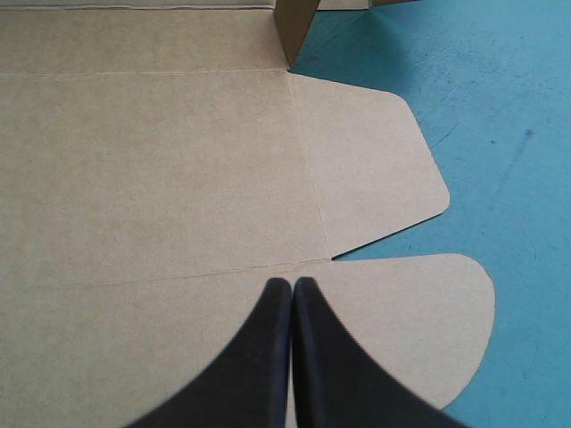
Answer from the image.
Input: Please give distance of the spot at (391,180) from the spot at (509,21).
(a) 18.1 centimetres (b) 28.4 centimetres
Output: b
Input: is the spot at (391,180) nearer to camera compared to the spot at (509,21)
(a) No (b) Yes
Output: b
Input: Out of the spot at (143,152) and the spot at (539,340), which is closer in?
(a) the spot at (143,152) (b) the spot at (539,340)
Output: b
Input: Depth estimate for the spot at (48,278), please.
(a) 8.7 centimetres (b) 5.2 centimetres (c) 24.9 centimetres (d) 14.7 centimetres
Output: c
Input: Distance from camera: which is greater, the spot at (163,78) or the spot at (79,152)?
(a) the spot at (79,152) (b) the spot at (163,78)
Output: b
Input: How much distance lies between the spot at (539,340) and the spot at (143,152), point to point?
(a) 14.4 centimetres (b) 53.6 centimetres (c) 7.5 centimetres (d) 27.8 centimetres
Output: d
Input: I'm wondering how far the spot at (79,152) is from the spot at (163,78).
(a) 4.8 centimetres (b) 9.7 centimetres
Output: b
